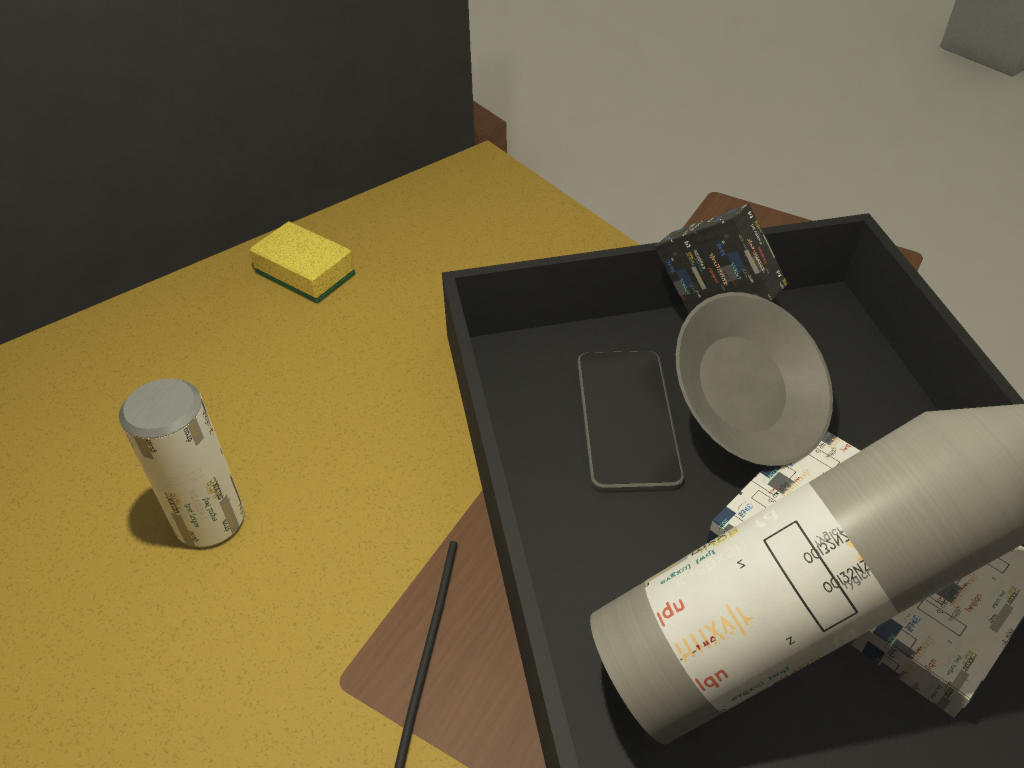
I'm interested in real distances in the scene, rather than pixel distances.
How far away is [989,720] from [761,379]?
28.3cm

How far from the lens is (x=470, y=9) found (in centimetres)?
326.6

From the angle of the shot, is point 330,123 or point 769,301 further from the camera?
point 330,123

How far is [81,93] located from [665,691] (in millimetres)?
695

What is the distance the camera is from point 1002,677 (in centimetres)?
58.9

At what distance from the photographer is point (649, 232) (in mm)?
2320

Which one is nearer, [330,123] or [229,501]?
[229,501]

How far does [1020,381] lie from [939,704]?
5.269 ft

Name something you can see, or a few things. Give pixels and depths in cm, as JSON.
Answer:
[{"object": "plate", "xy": [754, 378], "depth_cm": 71.5}, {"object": "box", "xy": [721, 258], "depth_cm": 73.2}]

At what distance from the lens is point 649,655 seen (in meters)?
0.509

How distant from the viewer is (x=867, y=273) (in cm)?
82.8

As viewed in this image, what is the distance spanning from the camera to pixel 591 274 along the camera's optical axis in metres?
0.798

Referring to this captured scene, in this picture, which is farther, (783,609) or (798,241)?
(798,241)

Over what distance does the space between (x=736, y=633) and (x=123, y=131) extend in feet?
2.291

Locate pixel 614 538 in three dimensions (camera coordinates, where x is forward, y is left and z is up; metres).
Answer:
(0.668, -0.077, -0.116)

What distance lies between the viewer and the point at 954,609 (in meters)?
0.593

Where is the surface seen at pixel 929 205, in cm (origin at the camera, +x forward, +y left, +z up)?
(238.8, -111.6, 47.7)

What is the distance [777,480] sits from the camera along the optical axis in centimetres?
67.0
